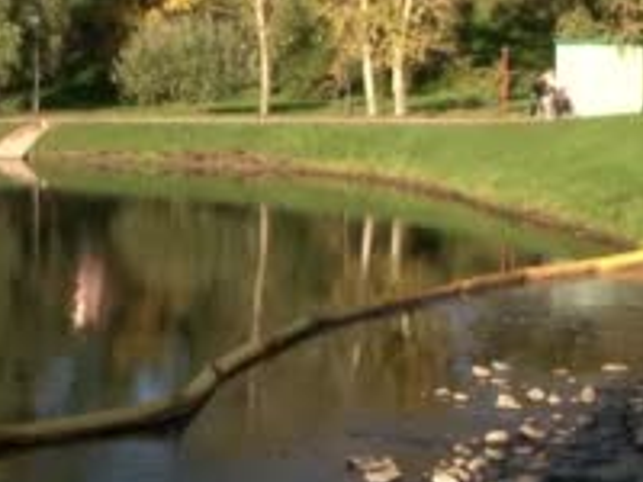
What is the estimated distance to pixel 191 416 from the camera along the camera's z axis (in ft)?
71.9

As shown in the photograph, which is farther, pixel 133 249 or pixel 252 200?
pixel 252 200

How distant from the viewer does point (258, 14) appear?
63.5 metres

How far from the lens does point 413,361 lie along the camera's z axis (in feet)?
84.5

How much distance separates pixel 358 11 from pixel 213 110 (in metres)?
10.7

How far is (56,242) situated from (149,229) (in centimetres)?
340

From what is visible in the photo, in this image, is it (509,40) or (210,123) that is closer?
(210,123)

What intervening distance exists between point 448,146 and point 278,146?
773 centimetres

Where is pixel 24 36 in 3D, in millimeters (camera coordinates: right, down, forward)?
(-12403, -8505, 68266)

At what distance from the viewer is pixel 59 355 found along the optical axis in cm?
2670

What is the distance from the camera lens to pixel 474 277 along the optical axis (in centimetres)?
3387

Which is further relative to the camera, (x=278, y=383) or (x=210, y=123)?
(x=210, y=123)

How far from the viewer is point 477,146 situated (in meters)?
51.1

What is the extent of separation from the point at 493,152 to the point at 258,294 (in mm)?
18187

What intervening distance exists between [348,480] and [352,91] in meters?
53.6

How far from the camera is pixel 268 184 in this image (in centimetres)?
5446

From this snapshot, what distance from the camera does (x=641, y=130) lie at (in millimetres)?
45952

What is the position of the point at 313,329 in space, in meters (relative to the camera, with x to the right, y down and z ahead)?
(-0.15, 1.46, 27.80)

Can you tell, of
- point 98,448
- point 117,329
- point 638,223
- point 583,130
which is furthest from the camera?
point 583,130

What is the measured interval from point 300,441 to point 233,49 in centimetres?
4899

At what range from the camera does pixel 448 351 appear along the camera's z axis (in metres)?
26.6

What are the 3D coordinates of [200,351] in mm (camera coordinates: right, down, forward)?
(-1975, 1807, 27193)

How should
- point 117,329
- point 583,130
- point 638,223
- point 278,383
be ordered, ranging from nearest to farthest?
point 278,383 → point 117,329 → point 638,223 → point 583,130
